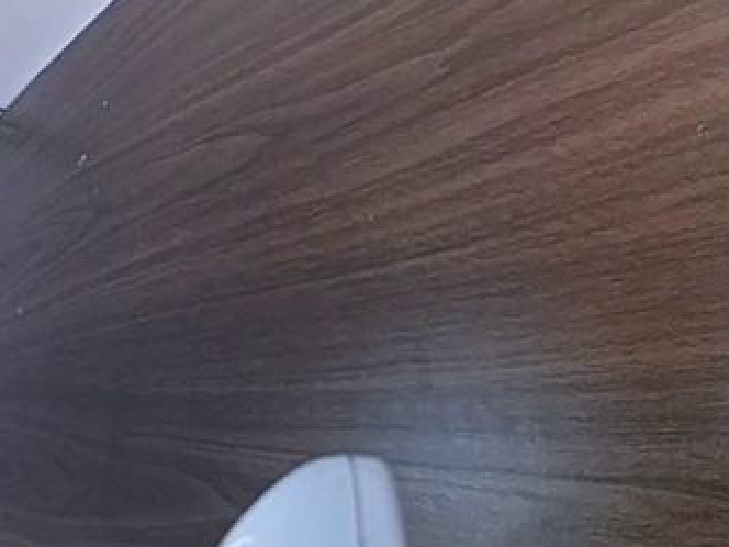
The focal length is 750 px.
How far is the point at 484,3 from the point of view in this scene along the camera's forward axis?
292mm

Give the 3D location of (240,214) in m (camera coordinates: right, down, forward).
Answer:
(-0.063, -0.030, 0.375)

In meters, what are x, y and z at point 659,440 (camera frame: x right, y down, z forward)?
(0.084, 0.044, 0.195)

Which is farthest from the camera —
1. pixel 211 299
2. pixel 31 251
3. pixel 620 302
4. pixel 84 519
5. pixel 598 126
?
pixel 31 251

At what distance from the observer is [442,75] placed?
0.298 meters

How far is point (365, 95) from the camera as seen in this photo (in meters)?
0.329

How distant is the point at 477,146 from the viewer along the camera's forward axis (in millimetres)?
274

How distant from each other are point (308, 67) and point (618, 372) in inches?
9.04

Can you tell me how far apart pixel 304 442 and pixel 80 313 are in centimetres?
26.3

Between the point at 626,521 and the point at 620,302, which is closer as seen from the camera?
the point at 626,521

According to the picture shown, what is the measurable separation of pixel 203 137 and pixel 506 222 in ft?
0.762

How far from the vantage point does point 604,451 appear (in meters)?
0.206

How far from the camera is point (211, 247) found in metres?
0.386

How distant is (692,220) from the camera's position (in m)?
0.207

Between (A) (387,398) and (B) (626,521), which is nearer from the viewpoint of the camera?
(B) (626,521)

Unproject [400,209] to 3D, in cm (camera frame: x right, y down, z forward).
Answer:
(1.4, -2.5, 29.4)

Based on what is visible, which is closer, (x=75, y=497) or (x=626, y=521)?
(x=626, y=521)

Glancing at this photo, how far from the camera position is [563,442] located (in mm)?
216

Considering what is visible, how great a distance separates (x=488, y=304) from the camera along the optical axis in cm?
25.2

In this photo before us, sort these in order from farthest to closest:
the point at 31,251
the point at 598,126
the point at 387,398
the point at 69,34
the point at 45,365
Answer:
the point at 69,34 > the point at 31,251 > the point at 45,365 > the point at 387,398 > the point at 598,126

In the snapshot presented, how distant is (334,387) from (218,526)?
0.296 ft

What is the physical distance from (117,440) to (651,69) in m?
0.335

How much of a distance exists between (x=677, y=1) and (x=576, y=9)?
0.041 meters
